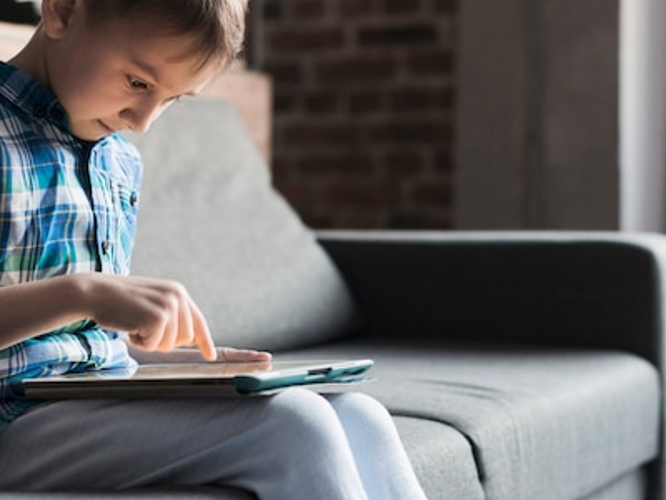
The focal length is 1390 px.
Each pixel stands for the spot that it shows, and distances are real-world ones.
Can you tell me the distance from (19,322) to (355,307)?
49.5 inches

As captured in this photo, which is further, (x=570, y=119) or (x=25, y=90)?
(x=570, y=119)

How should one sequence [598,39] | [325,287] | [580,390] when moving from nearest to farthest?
[580,390], [325,287], [598,39]

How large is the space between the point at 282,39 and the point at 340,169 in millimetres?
384

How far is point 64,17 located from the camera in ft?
4.33

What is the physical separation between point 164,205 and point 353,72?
5.24 feet

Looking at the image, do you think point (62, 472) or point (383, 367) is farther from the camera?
point (383, 367)

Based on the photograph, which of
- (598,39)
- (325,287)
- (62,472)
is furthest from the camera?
(598,39)

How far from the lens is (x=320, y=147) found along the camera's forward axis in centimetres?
370

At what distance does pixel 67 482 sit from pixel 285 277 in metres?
1.04

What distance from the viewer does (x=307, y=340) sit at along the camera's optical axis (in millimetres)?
2248

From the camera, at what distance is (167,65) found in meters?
1.28

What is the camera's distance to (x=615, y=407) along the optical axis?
6.61 ft

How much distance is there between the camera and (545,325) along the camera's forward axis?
2.35 meters

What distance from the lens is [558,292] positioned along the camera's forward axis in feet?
7.65

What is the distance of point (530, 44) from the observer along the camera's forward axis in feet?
11.0

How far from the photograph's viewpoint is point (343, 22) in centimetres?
365

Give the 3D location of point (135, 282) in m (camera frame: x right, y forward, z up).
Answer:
(-0.17, 1.17, -0.03)

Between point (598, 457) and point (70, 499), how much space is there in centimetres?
100

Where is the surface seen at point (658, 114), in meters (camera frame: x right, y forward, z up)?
(0.77, 3.28, 0.32)

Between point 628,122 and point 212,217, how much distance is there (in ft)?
4.49

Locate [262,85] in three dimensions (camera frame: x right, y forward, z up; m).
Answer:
(-0.15, 2.99, 0.35)

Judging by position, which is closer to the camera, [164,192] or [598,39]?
[164,192]
